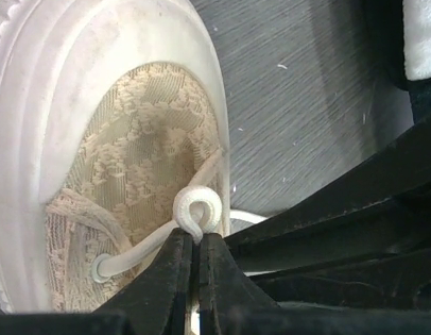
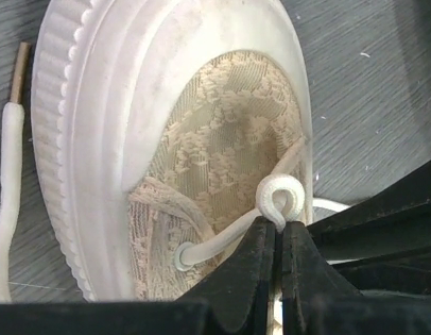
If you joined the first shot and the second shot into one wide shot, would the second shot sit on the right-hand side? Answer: No
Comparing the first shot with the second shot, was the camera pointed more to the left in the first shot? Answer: No
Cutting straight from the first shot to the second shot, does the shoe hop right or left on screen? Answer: Right
